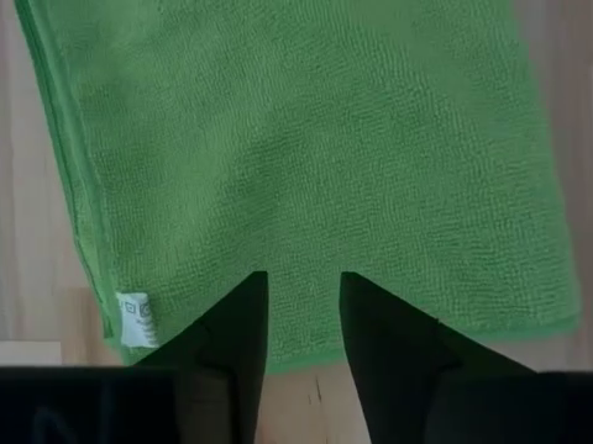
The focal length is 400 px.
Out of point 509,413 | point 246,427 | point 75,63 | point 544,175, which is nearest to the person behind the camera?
point 509,413

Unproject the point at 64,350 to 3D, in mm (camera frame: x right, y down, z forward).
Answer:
(-111, 62, 183)

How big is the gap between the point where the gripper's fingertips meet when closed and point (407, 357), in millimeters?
45

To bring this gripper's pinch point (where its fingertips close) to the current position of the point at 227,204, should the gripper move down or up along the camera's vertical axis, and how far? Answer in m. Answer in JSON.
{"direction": "up", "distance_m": 0.027}

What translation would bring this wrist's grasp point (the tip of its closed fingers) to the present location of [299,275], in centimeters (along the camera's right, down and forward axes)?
(-0.3, 0.1, 5.2)

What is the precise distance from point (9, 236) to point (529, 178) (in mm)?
230

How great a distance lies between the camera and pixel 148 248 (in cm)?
16.6

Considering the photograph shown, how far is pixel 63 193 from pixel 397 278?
155 mm

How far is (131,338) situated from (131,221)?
0.166ft

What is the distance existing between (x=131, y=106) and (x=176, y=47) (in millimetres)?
32

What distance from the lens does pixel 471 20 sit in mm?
156

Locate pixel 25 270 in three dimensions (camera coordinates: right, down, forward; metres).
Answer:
(-0.132, 0.024, 0.186)

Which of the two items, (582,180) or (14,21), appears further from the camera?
(14,21)

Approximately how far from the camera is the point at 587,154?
0.157 metres

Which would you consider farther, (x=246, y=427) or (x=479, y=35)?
(x=479, y=35)

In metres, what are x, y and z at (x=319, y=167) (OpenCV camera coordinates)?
(0.009, -0.022, 0.160)

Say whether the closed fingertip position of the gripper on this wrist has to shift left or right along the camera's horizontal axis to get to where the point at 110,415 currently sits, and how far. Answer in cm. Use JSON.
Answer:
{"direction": "left", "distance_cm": 2.0}

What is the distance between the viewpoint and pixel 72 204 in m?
0.179

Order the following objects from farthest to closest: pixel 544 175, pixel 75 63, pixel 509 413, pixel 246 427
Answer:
pixel 75 63 → pixel 544 175 → pixel 246 427 → pixel 509 413

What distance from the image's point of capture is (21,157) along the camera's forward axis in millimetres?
186

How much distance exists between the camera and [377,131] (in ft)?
0.517

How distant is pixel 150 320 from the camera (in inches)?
6.44

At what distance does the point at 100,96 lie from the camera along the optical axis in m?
0.170

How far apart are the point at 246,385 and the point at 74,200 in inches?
5.95

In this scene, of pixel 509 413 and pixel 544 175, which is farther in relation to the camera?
pixel 544 175

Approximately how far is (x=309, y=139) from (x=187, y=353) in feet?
0.373

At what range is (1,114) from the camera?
18.7cm
